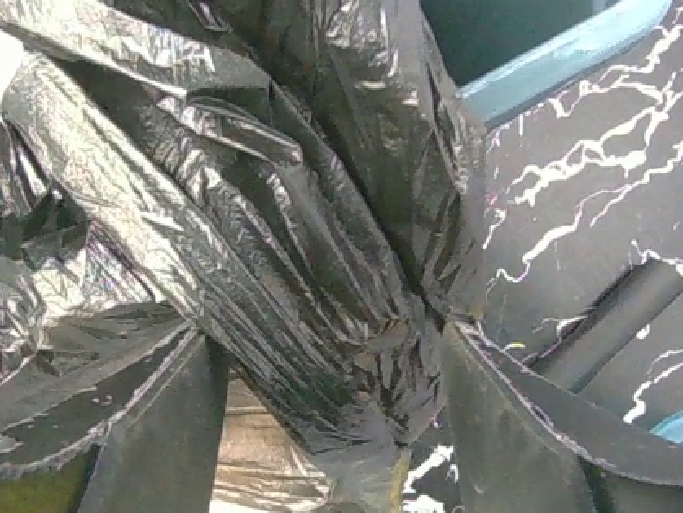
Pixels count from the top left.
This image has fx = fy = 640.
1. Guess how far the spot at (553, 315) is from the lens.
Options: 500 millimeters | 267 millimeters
500 millimeters
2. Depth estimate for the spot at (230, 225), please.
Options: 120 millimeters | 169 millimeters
120 millimeters
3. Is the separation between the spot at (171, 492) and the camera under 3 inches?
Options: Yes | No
No
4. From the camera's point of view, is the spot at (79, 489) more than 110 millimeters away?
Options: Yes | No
No
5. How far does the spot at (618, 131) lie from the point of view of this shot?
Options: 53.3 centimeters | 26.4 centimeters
53.3 centimeters
